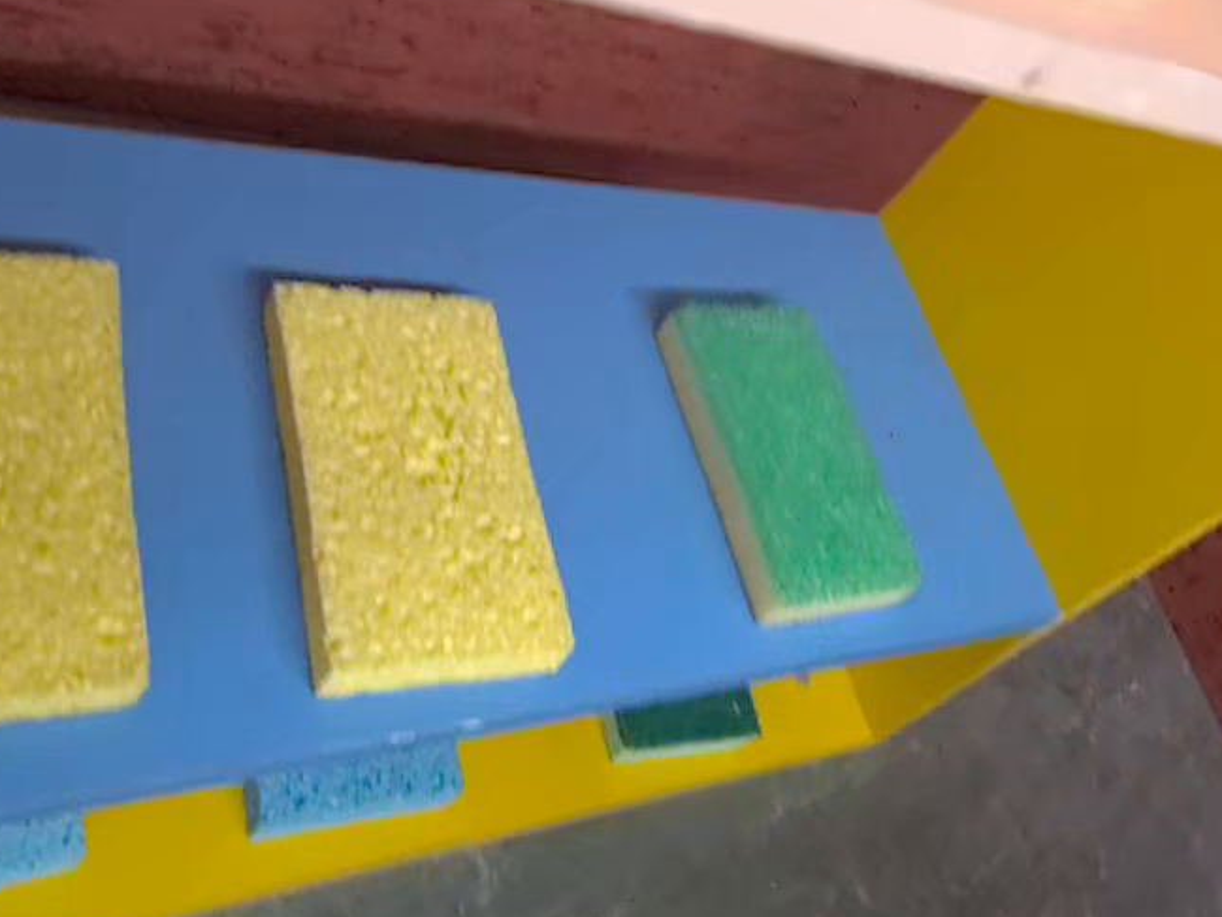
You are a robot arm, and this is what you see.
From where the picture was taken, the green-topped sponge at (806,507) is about 46 cm away.
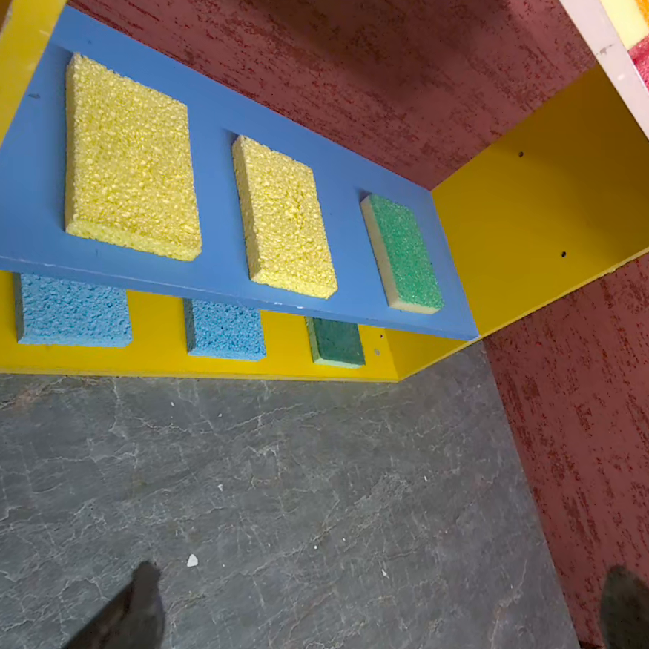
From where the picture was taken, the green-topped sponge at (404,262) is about 50 cm away.
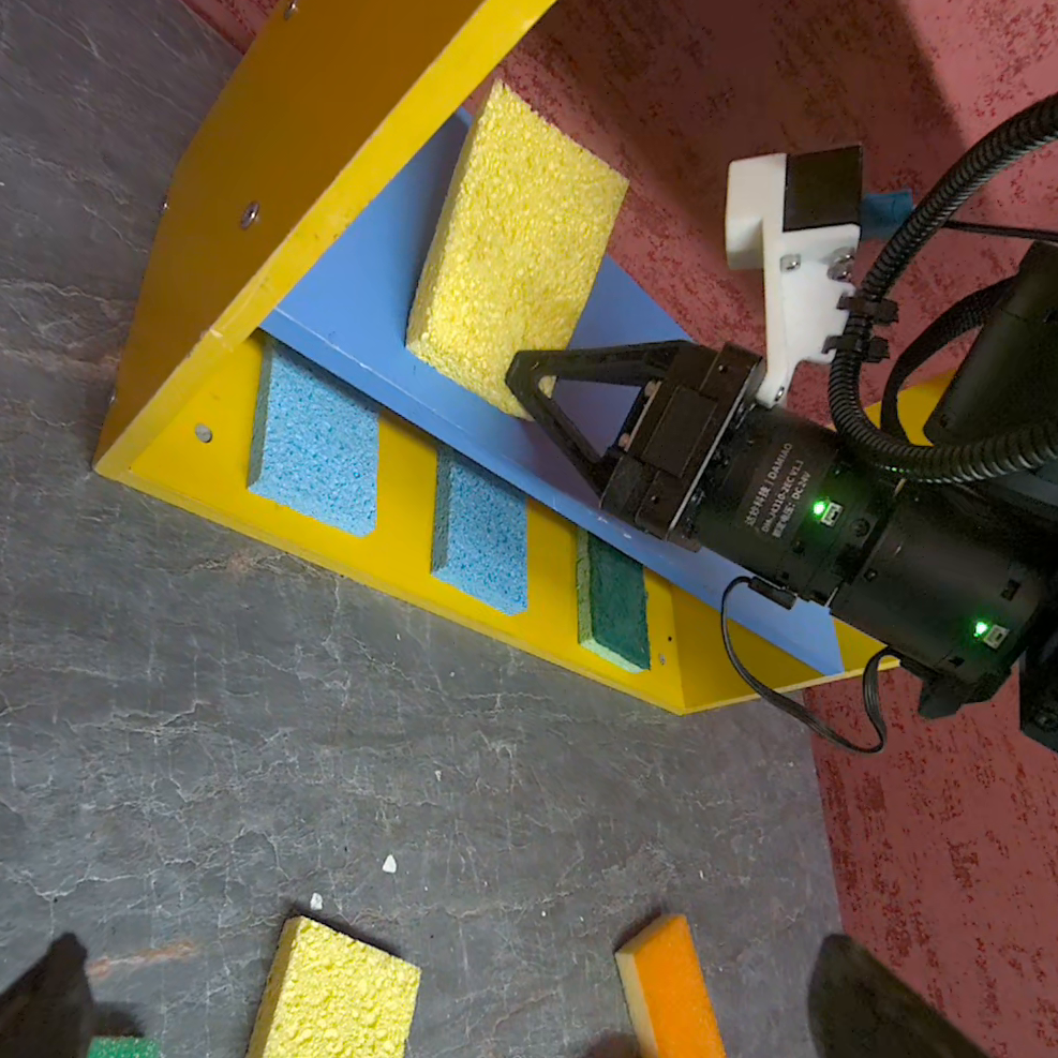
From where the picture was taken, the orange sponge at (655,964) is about 49 cm away.
